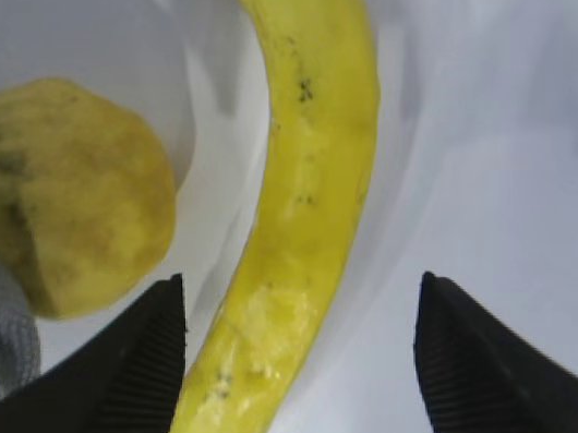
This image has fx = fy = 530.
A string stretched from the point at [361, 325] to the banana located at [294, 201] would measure 0.071 m.
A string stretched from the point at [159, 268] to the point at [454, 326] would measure 0.142 m.
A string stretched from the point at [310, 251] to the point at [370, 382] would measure 0.077 m.
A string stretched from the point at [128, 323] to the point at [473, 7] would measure 0.161 m.
